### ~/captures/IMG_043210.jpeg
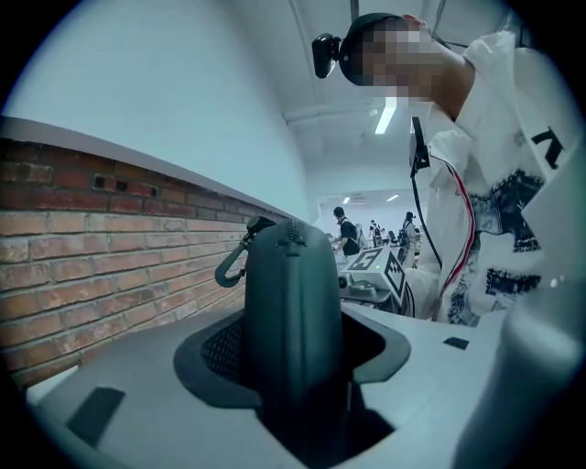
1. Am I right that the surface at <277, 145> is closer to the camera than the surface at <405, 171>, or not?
Yes
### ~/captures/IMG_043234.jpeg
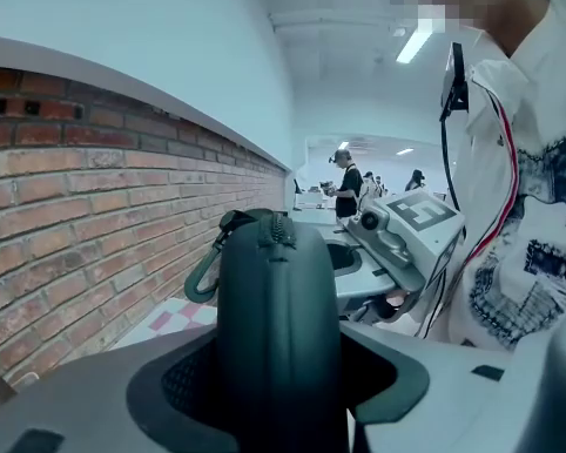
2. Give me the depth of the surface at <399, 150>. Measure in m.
3.12
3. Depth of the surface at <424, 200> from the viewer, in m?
0.16
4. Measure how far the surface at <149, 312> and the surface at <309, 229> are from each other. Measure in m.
0.67
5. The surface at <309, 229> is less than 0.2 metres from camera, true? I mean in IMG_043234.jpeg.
Yes
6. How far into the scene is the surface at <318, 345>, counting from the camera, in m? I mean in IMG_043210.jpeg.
0.07
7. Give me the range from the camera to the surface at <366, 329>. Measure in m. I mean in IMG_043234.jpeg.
0.09
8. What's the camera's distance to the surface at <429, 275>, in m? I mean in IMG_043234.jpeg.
0.12
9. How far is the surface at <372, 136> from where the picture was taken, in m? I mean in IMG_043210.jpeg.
2.02
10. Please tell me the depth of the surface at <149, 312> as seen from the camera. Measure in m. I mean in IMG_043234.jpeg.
0.48
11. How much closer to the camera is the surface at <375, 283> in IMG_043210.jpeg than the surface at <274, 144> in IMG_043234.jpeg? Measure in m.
1.38
